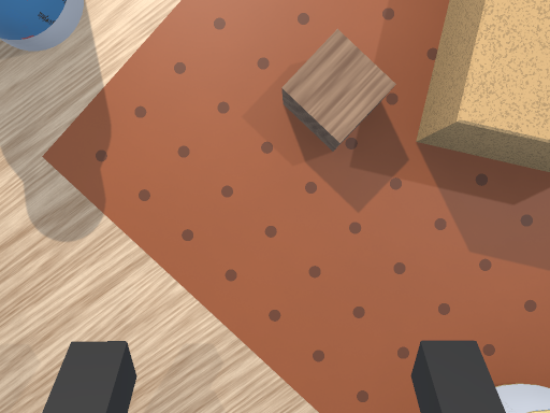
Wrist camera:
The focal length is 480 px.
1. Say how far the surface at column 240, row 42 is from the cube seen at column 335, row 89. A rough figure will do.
Straight line: 6 centimeters.
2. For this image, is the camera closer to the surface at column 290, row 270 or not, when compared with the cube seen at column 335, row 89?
No.
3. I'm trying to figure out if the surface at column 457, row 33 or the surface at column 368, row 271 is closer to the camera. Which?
The nearer one is the surface at column 457, row 33.
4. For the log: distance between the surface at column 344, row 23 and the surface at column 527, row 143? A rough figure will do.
Approximately 9 centimeters.
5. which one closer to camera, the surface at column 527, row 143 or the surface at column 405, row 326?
It looks like the surface at column 527, row 143 is nearer.
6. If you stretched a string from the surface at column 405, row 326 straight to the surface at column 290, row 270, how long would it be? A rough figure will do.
They're about 6 centimeters apart.
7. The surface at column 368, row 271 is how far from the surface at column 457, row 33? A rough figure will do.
Around 10 centimeters.
